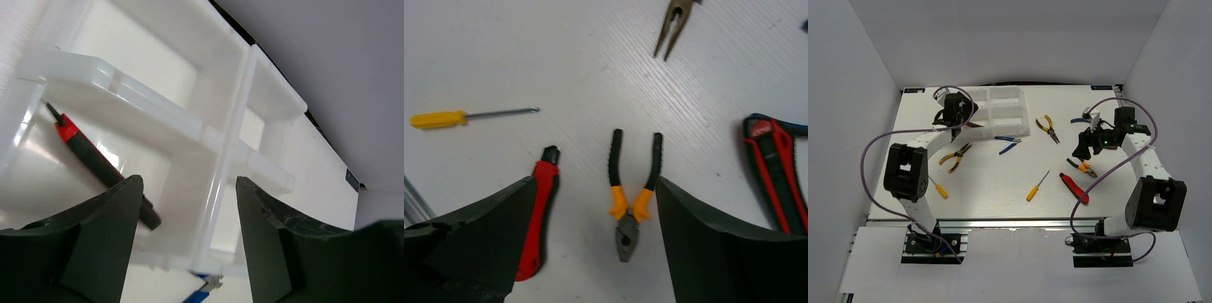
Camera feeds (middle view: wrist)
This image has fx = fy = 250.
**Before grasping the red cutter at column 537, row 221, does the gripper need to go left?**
Yes.

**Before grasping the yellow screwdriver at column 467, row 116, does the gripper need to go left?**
Yes.

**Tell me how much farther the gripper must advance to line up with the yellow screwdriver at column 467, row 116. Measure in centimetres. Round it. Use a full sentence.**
Depth-wise, along the approach, the yellow screwdriver at column 467, row 116 lies in front of the fingers by 14 centimetres.

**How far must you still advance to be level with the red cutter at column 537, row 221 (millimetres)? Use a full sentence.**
Looking down the gripper's axis, the fingertips are behind the red cutter at column 537, row 221 by 35 millimetres.

